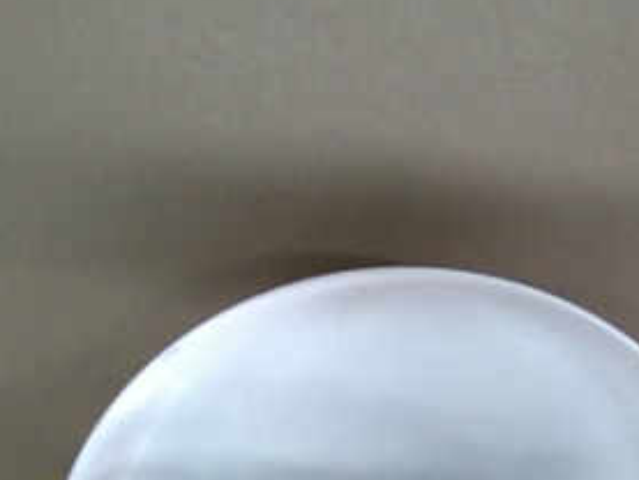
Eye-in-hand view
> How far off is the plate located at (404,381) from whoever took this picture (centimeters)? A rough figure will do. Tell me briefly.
It's about 23cm away.
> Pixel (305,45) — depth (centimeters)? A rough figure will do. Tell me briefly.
22cm.
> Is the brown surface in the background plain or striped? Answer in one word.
Plain
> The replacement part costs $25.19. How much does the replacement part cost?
$25.19
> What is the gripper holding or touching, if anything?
No gripper fingers are visible, so it can't be told whether anything is being held or touched.
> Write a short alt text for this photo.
A smooth white object with a rounded edge is seen up close against a plain brownish surface.
